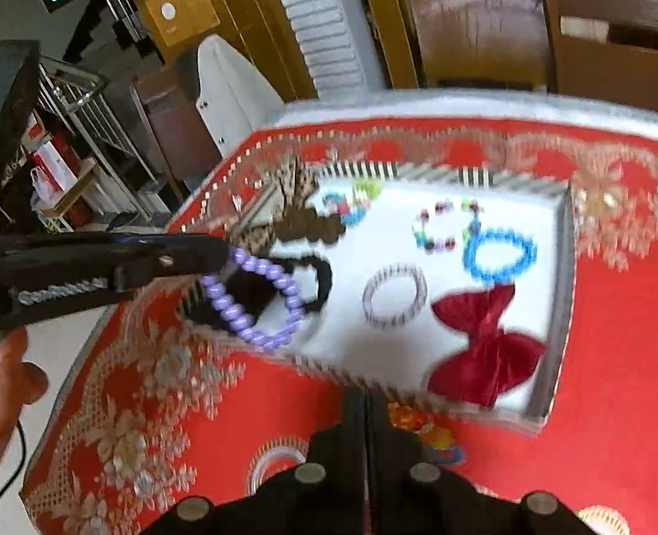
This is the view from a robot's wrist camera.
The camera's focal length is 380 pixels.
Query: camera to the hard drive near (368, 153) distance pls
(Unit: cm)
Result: This photo doesn't show any hard drive.
